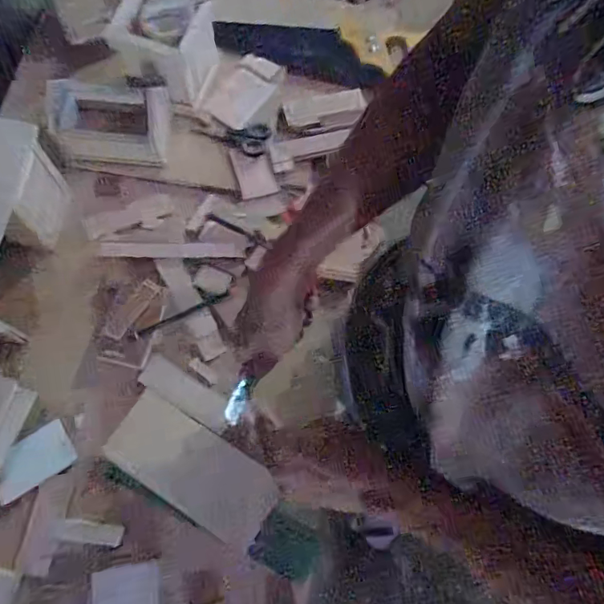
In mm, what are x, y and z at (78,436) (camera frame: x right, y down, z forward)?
(-256, 154, 538)

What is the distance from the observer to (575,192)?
192 millimetres

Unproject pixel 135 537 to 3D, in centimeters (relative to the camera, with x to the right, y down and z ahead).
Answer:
(-18.0, 25.5, 50.8)

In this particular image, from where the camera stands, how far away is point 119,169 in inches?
25.28

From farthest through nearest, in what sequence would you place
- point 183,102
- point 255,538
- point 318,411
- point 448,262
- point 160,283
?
point 183,102 → point 160,283 → point 255,538 → point 318,411 → point 448,262

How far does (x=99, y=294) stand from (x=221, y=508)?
11.46 inches

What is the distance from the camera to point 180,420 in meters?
0.557

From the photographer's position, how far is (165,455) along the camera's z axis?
545mm

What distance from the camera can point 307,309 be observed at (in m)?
0.480

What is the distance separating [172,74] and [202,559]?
60.6cm

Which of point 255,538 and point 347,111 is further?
point 347,111

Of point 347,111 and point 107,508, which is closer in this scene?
point 107,508

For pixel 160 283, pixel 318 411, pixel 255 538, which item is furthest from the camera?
pixel 160 283

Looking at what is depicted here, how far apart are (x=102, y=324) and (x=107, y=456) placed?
0.154 metres

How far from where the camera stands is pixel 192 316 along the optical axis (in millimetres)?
582

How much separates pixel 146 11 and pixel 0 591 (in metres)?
0.684

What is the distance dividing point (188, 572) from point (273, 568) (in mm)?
92

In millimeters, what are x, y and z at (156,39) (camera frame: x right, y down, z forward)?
(-184, -331, 605)

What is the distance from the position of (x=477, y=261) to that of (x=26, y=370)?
1.637 ft

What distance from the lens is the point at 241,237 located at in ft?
2.006

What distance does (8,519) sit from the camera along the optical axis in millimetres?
493

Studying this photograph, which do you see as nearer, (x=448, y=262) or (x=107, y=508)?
(x=448, y=262)

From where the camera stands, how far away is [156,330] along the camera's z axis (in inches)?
22.45
